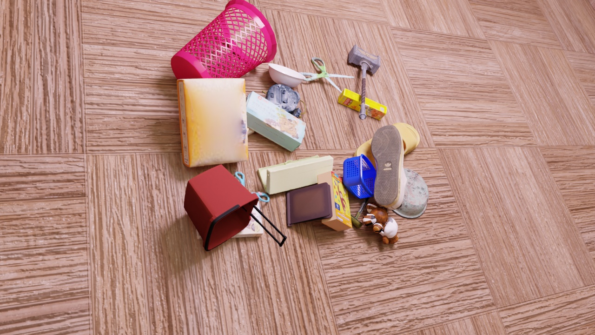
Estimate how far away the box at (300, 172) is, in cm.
108.1
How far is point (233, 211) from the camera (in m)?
0.813
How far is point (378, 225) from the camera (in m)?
1.069
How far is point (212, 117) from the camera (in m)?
0.940
